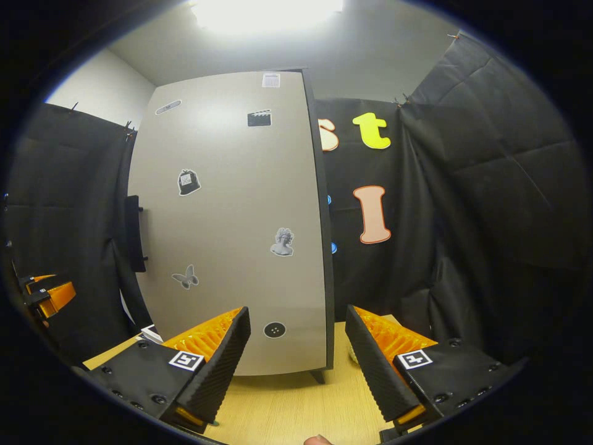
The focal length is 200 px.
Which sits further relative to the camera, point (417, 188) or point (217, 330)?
point (417, 188)

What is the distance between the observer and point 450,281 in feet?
2.174

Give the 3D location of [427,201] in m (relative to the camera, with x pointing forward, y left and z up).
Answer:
(0.806, -0.637, 0.119)

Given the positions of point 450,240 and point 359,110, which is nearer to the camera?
point 450,240

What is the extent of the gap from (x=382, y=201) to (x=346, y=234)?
0.842 feet

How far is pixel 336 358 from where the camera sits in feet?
1.555

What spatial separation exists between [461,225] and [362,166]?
1.860 feet

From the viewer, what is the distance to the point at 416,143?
2.645 ft

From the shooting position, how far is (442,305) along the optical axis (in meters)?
0.657

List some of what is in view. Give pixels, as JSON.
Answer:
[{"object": "door", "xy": [234, 235]}]

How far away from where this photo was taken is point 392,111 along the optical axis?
35.61 inches

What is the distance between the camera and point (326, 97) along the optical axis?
95.0cm

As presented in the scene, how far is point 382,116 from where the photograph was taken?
909 millimetres

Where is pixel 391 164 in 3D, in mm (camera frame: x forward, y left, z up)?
(891, -491, 344)

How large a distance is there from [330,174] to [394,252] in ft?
1.748

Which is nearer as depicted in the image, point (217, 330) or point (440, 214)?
point (217, 330)

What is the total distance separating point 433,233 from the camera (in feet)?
2.576

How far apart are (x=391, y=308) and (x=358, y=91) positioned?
1.459 metres
